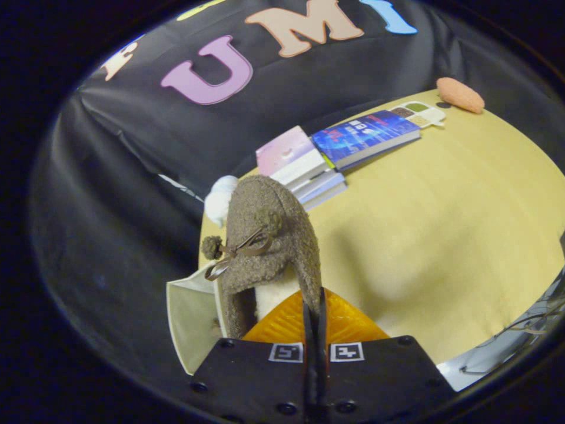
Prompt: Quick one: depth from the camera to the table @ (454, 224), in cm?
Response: 24.3 centimeters.

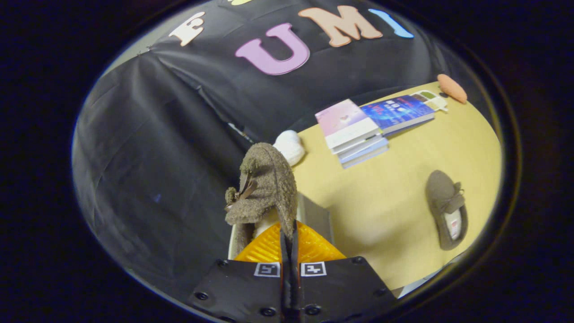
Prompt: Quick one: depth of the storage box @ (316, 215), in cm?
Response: 29.1 centimeters.

